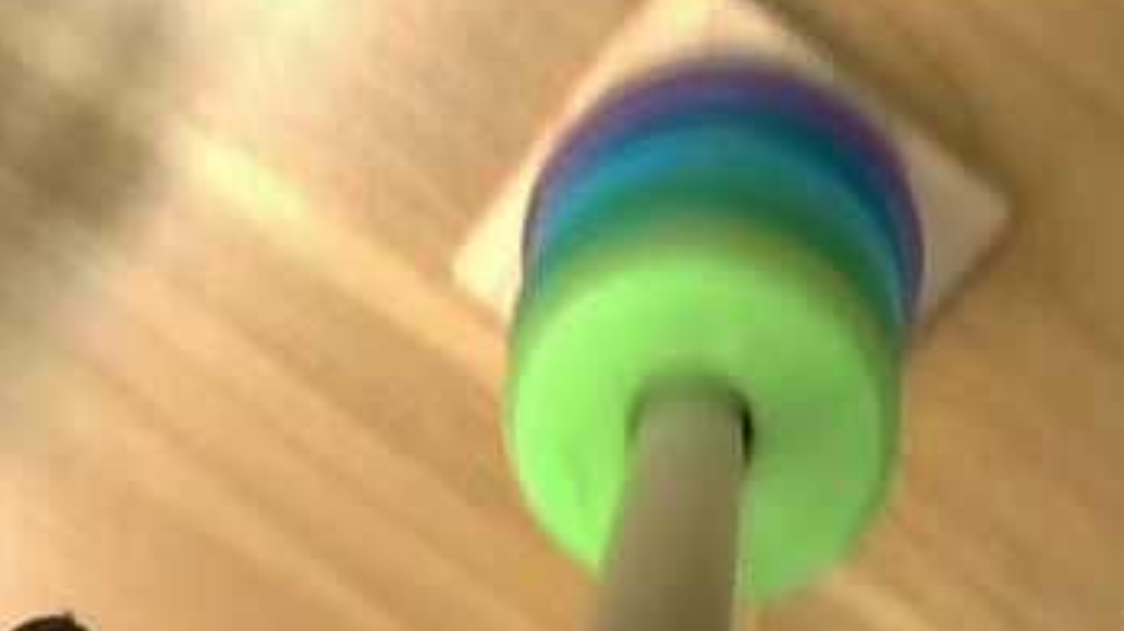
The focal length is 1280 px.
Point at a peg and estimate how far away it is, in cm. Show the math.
Position in the image: (664, 593)
Edge pixels: (593, 598), (733, 612)
Size in pixels = √((733 - 593)² + (612 - 598)²) = 141 px
Actual size ≈ 1.4 cm
Depth = focal length · actual size / size in pixels = 1280 · 1.4 / 141 = 12.7 cm
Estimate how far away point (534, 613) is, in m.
0.308
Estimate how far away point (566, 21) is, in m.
0.274
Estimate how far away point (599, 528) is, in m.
0.172
